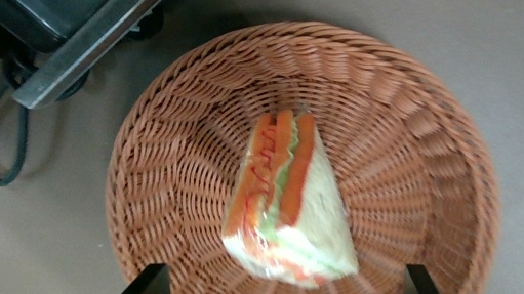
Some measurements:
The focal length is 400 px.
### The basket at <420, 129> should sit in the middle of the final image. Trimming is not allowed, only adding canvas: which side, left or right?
Right.

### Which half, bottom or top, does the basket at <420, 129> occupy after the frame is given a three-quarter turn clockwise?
Top.

